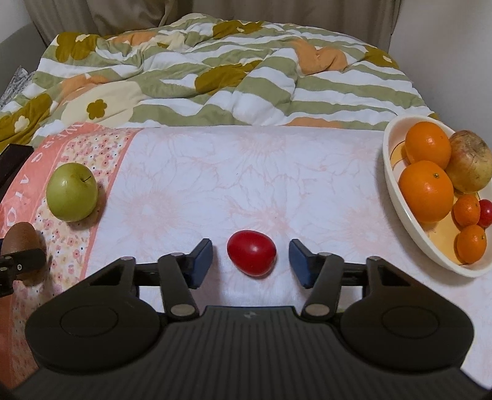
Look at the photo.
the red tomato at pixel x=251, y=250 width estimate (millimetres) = 31
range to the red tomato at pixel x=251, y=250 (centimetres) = 13.1
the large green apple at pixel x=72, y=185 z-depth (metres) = 0.150
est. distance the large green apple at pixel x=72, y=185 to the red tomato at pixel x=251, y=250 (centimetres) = 15.4
